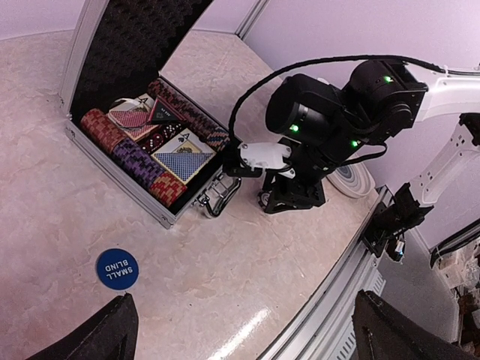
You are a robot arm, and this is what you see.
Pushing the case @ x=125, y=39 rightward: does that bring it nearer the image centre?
yes
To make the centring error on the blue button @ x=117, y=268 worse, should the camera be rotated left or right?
right
